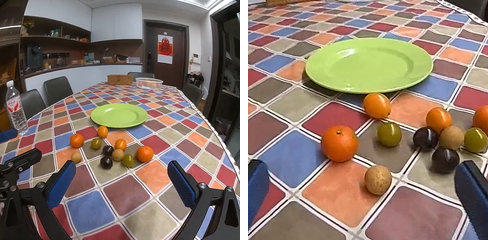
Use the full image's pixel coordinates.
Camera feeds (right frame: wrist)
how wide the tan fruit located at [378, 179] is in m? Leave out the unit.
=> 0.027
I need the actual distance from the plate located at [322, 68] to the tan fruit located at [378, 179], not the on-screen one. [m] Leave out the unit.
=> 0.261
